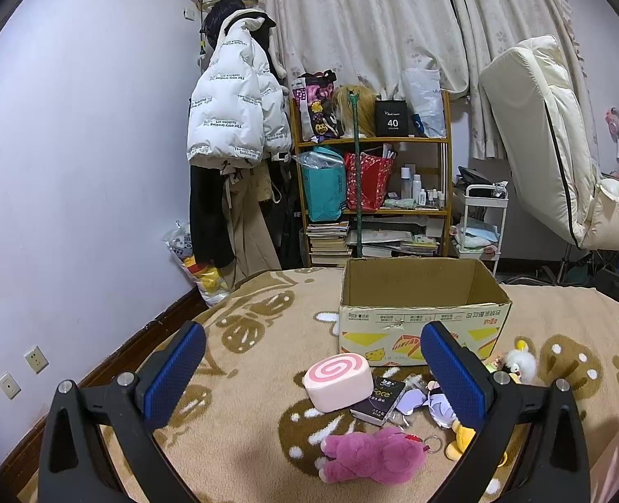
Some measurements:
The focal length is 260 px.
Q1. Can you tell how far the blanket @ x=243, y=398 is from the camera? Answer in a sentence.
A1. The camera is 30.8 cm from the blanket @ x=243, y=398.

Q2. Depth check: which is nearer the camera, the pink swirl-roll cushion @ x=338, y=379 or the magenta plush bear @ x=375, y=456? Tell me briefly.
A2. The magenta plush bear, I think.

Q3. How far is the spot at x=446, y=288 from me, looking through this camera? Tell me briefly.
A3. Roughly 41.3 cm from the viewpoint.

